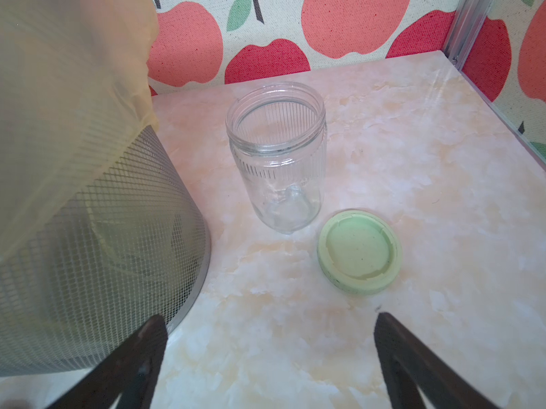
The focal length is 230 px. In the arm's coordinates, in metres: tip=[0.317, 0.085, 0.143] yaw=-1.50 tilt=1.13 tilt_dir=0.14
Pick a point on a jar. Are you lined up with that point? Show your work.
Jar: at (291, 164)
Going straight down, the gripper lands at: (292, 360)
Gap right in the picture ≈ 0.014 m
Gap up in the picture ≈ 0.108 m
Picture right, in the arm's axes = (cos(yaw), sin(yaw)) = (cos(-1.50), sin(-1.50)) = (0.071, -0.997)
Picture up, in the arm's axes = (-sin(yaw), cos(yaw)) = (0.997, 0.071)
Move = gap right · picture right + gap up · picture up = 0.014 · (0.071, -0.997) + 0.108 · (0.997, 0.071) = (0.109, -0.006) m
New position = tip + move = (0.317, 0.085) + (0.109, -0.006) = (0.426, 0.079) m
Distance to move = √(0.109² + (-0.006)²) = 0.109 m
Lined up (within 0.02 m)? 0.109 ≥ 0.02, so no
